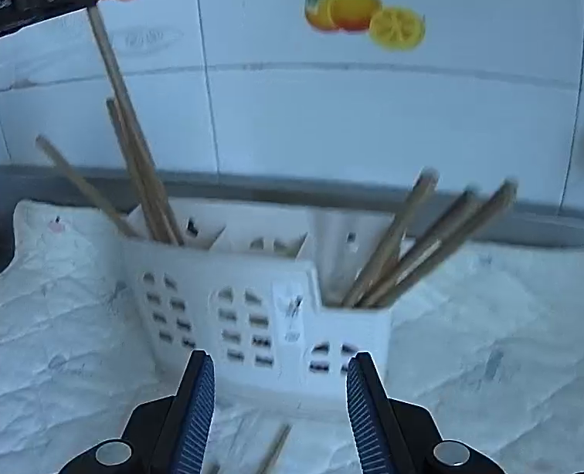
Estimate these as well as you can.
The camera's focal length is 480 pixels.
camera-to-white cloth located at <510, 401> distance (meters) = 0.34
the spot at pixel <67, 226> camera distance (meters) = 0.53
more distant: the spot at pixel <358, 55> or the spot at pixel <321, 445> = spot at pixel <358, 55>
